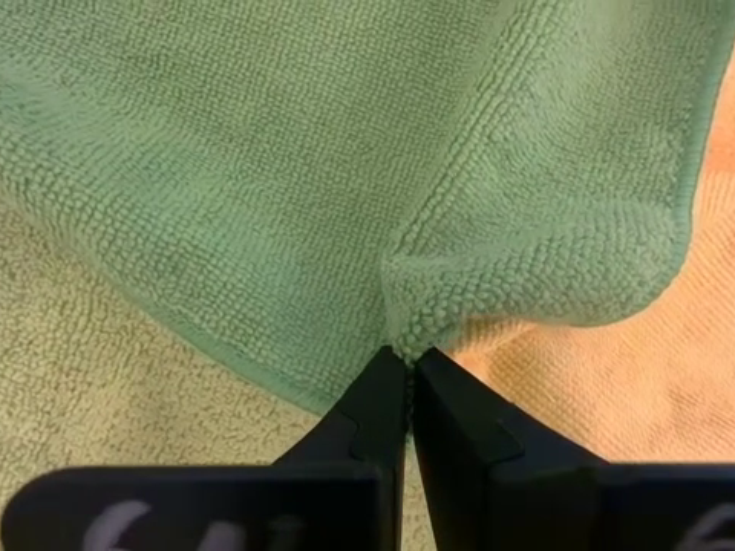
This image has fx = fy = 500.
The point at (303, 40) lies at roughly 136 mm from the camera.
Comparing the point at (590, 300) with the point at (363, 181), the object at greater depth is the point at (363, 181).
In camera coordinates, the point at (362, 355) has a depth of 129 mm.
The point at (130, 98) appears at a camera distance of 131 mm.
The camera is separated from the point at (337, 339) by 130 mm.
